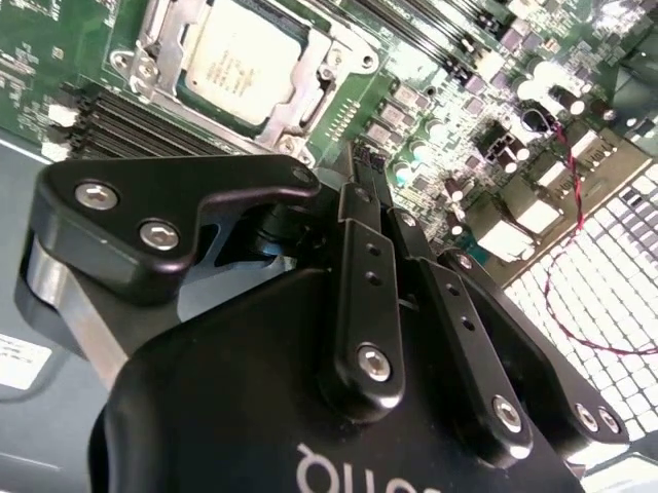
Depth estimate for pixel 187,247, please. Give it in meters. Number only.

0.076

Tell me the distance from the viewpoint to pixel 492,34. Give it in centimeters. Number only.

16.2

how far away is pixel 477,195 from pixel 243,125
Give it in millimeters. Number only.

129

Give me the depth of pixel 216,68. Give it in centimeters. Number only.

17.6

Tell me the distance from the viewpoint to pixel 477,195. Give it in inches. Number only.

8.7

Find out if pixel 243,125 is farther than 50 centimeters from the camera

no

